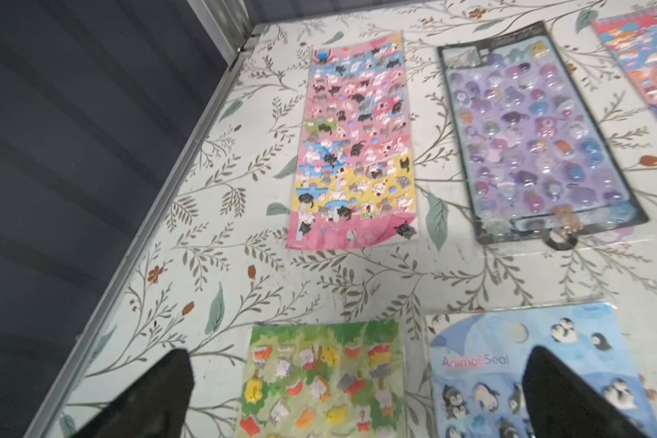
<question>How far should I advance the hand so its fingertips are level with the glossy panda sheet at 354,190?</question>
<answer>0.163 m</answer>
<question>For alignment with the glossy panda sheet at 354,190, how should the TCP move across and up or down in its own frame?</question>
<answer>Left 0.001 m / down 0.039 m</answer>
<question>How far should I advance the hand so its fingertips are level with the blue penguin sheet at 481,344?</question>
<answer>0.061 m</answer>
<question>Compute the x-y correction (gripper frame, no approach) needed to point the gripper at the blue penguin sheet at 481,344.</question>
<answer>Right 0.068 m / down 0.070 m</answer>
